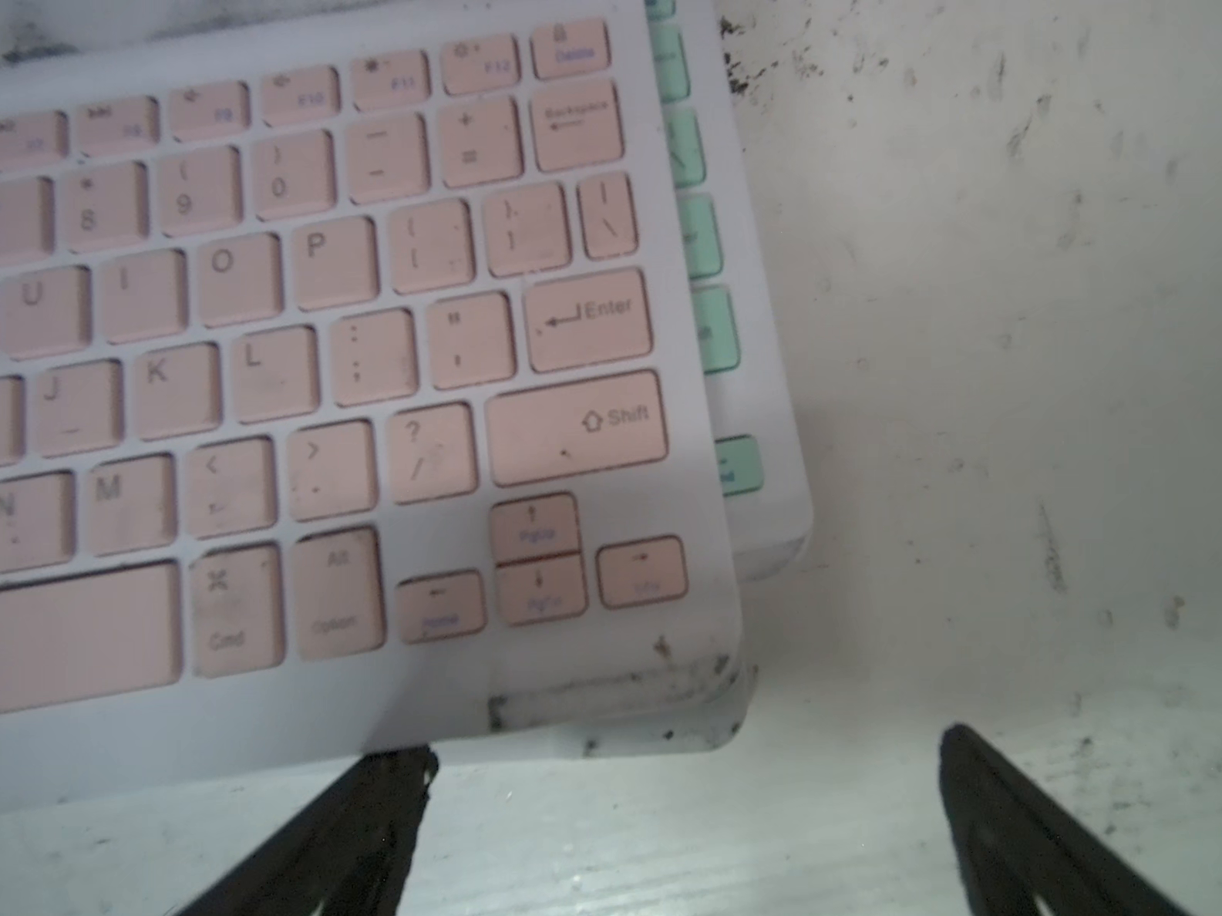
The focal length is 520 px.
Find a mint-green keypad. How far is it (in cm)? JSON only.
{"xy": [712, 300], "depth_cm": 9.8}
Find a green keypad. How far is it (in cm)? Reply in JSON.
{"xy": [697, 210], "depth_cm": 10.1}
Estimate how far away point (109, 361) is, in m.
0.090
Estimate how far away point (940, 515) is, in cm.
13.8
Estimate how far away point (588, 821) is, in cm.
12.7
